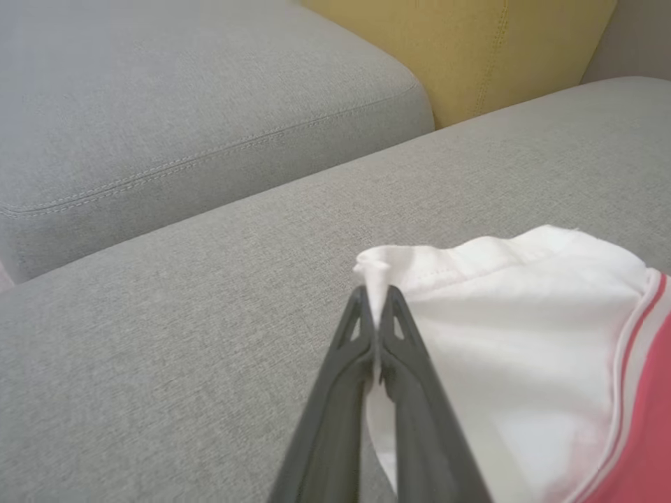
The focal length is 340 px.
(1) Is the point at (410, 184) farther from the camera than the point at (75, 147)? True or false?
Solution: False.
(2) What is the distance between the camera and the point at (484, 209)?
Solution: 23.3 cm.
(3) depth from camera for the point at (272, 79)
Solution: 43.4 cm.
(4) Please tell me whether the point at (193, 222) or the point at (276, 406) is farther from the camera.
Solution: The point at (193, 222).
(5) How far does the point at (75, 147) sit from the point at (276, 406)?
Solution: 35.1 cm.
